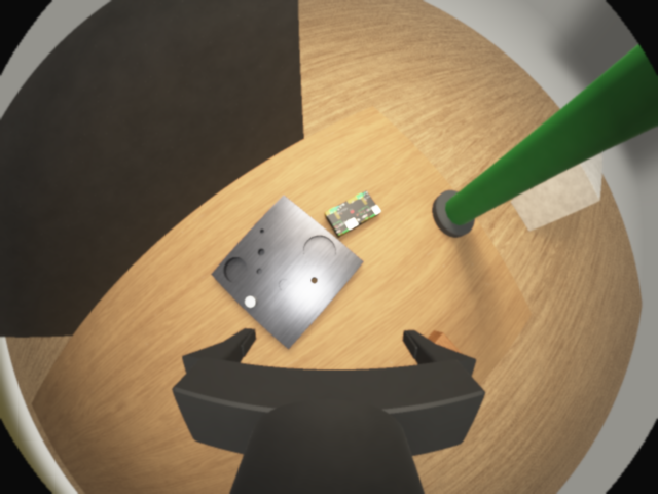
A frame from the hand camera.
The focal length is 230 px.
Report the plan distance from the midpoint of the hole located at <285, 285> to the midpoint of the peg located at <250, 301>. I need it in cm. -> 5.5
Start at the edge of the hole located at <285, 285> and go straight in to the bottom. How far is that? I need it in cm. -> 0.4
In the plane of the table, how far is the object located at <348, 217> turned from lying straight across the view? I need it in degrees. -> 31
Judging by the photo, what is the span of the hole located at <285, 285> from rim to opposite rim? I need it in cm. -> 1.8
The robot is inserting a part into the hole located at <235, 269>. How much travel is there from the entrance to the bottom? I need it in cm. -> 1.2
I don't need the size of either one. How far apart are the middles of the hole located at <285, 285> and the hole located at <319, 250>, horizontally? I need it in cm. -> 7.3
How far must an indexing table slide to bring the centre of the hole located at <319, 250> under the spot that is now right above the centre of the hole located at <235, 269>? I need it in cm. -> 13.4
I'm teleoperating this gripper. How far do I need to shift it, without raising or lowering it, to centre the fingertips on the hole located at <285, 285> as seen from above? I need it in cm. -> 7.2
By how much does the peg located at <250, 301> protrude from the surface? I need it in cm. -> 1.7
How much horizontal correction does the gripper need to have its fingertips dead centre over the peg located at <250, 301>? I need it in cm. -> 10.5
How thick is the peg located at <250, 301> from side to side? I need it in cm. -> 1.5
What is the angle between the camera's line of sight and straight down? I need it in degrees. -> 13
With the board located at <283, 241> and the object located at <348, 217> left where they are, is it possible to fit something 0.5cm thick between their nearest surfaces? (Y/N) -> Y.
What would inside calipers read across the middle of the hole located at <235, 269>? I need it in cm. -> 4.0
